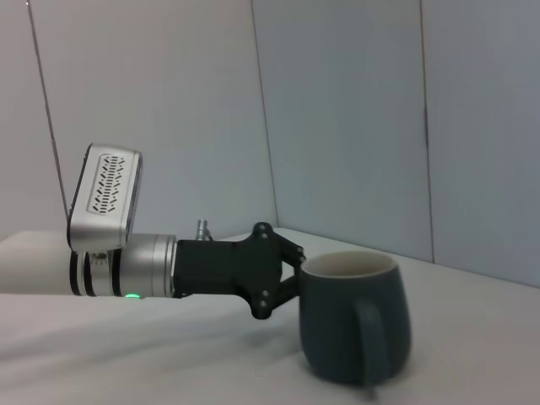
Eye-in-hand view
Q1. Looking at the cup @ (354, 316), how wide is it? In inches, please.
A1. 3.4 in

